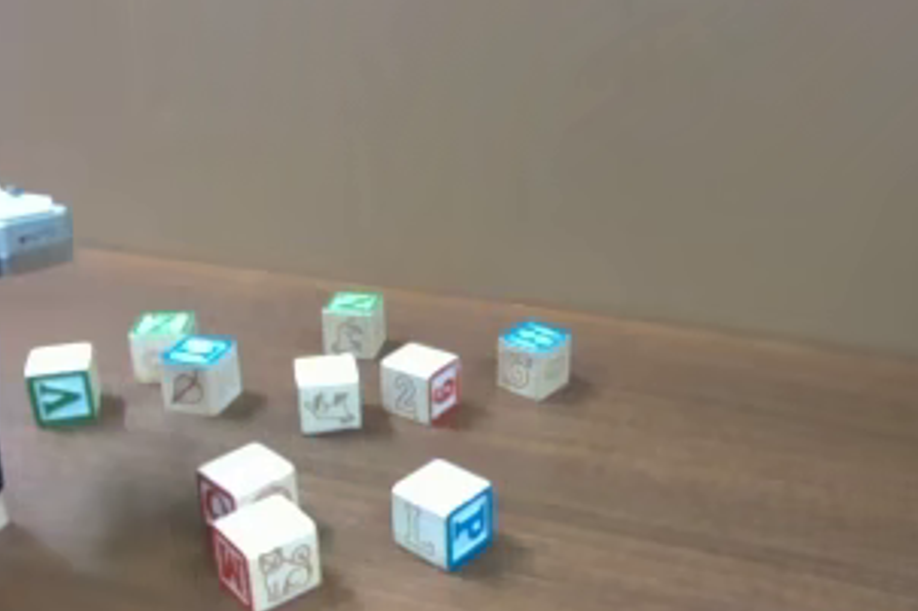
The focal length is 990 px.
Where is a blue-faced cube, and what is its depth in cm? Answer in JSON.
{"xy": [442, 497], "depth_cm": 39.8}
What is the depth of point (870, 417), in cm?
52.9
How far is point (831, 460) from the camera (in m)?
0.489
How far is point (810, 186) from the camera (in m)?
0.584
